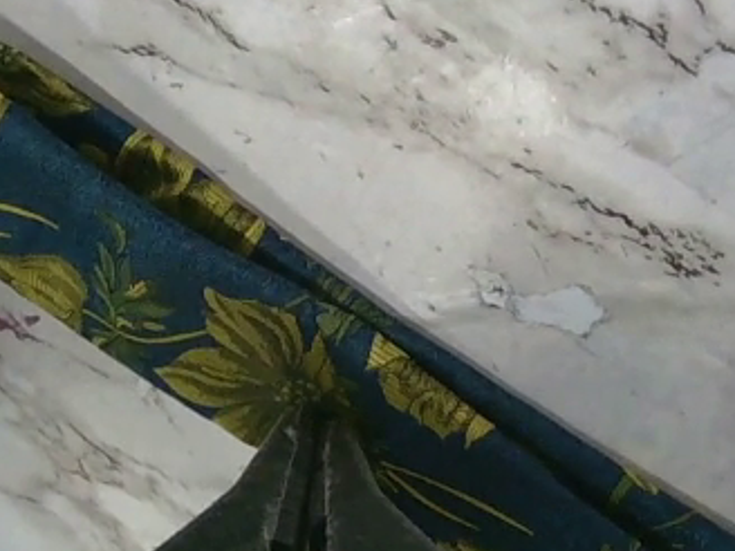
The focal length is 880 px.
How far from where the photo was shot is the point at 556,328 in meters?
0.131

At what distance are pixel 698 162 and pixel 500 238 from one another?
1.14 inches

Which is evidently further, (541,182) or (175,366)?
(175,366)

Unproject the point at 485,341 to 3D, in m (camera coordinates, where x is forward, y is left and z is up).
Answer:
(0.136, -0.018, -0.010)

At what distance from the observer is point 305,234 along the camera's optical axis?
0.469ft

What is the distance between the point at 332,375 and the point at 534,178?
0.043 m

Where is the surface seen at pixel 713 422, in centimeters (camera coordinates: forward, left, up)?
(12.6, -5.0, -2.1)

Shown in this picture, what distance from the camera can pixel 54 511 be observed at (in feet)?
0.638

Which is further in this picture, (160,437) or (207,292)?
(160,437)

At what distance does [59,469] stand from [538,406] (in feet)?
0.360

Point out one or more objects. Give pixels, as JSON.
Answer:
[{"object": "tie", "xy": [240, 350]}]

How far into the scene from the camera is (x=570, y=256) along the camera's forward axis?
0.126 m

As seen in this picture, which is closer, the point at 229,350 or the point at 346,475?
the point at 346,475

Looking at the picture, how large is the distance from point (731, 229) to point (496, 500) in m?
0.052

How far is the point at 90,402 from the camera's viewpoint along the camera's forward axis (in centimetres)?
17.7

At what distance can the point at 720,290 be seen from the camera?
119 mm

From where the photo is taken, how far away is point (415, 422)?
5.27 inches

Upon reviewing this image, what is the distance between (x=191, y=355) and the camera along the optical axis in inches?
5.69
